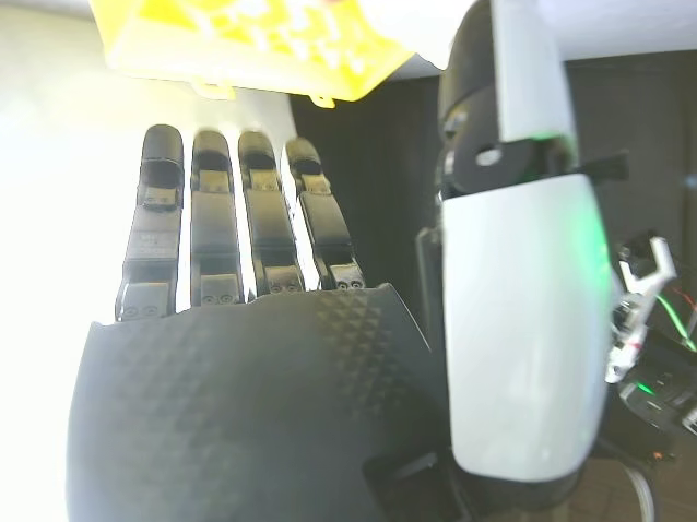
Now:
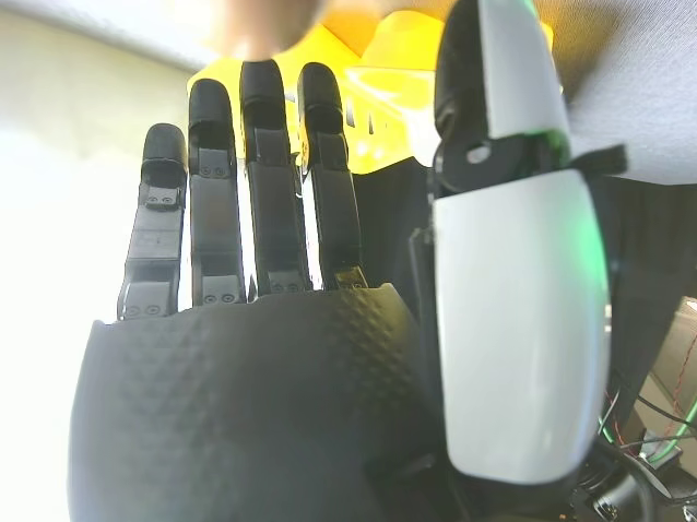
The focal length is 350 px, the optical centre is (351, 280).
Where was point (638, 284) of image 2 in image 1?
out of view
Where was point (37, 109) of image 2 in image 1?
out of view
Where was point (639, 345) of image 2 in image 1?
out of view
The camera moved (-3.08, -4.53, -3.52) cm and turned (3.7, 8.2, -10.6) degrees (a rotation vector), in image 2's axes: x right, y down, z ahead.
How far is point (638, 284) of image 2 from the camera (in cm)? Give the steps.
Match in image 1: out of view, so can't triangulate
Depth by eye ≈ 97.9 cm
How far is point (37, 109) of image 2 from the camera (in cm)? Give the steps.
Match in image 1: out of view, so can't triangulate
Depth by eye ≈ 24.6 cm
